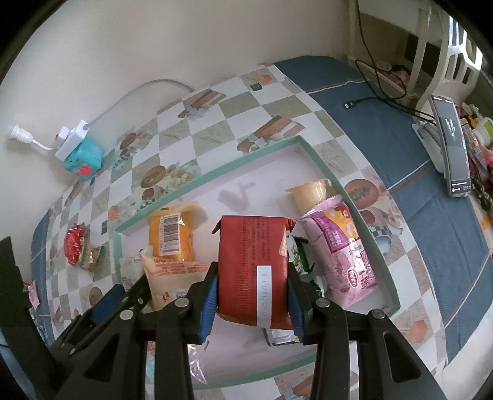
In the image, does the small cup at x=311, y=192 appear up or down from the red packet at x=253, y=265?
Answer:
up
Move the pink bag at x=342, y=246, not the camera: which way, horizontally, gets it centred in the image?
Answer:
left
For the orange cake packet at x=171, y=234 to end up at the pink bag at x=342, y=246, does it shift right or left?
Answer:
right
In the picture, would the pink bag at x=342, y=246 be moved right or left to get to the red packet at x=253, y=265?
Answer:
left
